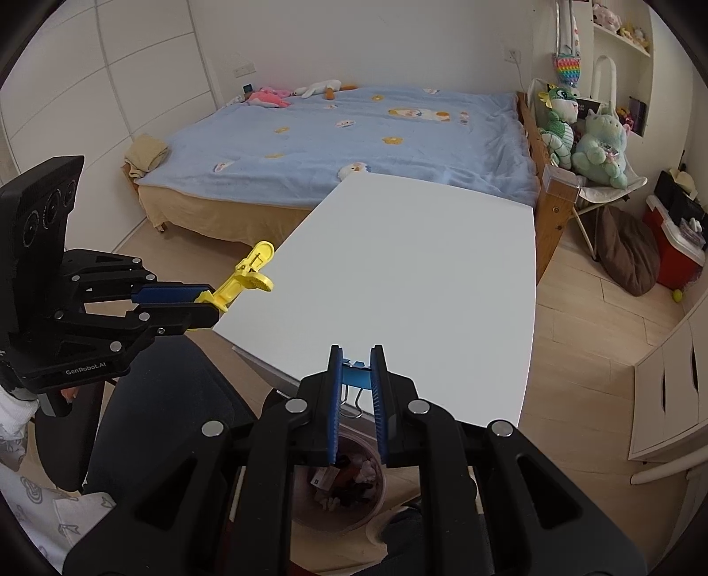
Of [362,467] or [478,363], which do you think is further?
[362,467]

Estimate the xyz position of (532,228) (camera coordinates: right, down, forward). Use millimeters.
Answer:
(272, -89, 344)

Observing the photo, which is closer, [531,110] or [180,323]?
[180,323]

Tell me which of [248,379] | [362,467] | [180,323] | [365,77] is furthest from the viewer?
[365,77]

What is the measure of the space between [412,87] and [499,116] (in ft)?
1.88

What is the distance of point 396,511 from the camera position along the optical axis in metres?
0.44

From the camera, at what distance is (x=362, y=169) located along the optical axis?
0.61 meters

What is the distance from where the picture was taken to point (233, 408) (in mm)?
345

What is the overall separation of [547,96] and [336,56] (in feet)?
4.01

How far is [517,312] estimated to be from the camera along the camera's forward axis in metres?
0.26

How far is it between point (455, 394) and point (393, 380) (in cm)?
15.9

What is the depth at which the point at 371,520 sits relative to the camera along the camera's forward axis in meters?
0.47

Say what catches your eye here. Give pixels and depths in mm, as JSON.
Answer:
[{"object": "bin", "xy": [341, 492], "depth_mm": 502}, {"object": "hair clip", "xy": [248, 277], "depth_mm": 154}, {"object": "blue blanket", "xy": [354, 133], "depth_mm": 865}, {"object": "small blue binder clip", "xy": [356, 377], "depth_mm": 129}]

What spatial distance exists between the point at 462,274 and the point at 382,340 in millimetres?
128

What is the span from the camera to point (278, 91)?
149.7 cm

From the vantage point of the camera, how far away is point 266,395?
2.441 ft

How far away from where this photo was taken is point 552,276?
2.799 feet

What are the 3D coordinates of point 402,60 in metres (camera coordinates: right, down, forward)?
(0.272, -1.251, 1.103)
